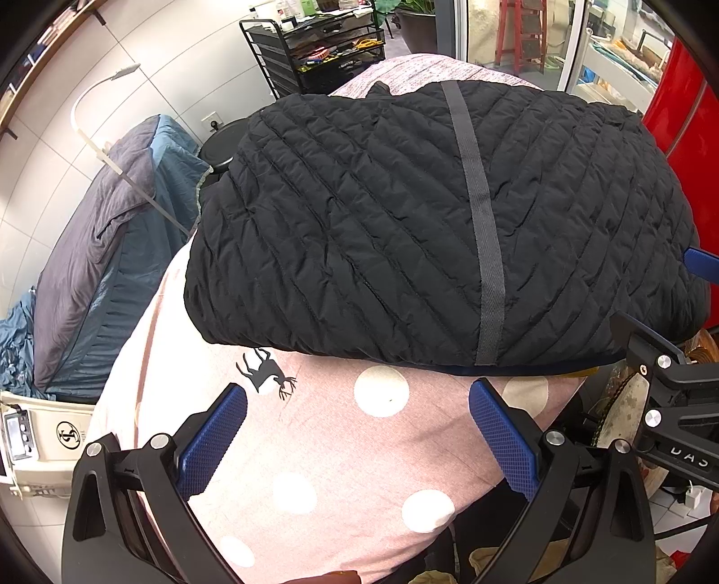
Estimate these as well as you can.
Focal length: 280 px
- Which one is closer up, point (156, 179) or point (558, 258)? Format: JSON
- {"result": "point (558, 258)"}
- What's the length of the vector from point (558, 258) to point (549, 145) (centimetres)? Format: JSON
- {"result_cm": 8.3}
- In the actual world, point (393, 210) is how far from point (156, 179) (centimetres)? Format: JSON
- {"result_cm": 86.1}
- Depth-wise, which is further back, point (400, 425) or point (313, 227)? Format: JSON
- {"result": "point (400, 425)"}
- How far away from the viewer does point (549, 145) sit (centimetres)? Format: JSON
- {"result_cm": 13.2}
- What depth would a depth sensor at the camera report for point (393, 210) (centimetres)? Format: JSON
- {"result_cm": 16.2}
